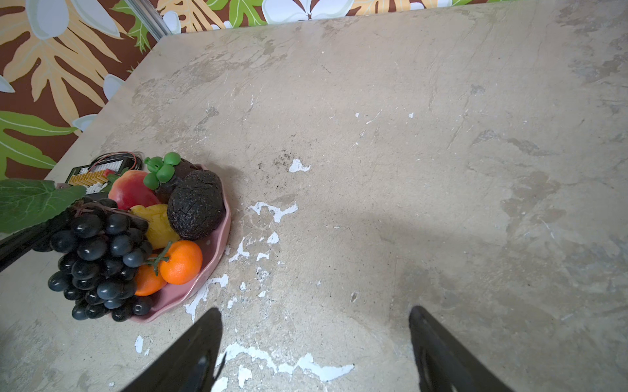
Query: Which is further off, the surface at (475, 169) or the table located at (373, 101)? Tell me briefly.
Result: It would be the table located at (373, 101).
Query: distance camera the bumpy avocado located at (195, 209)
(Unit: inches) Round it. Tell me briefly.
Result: 10 inches from the camera.
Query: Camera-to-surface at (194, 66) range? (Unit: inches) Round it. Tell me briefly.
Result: I'd say 20 inches.
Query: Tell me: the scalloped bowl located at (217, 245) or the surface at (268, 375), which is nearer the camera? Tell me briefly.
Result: The surface at (268, 375) is nearer.
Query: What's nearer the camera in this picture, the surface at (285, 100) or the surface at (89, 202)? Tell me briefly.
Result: I'd say the surface at (89, 202).
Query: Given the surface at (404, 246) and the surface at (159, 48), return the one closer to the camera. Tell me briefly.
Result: That would be the surface at (404, 246).
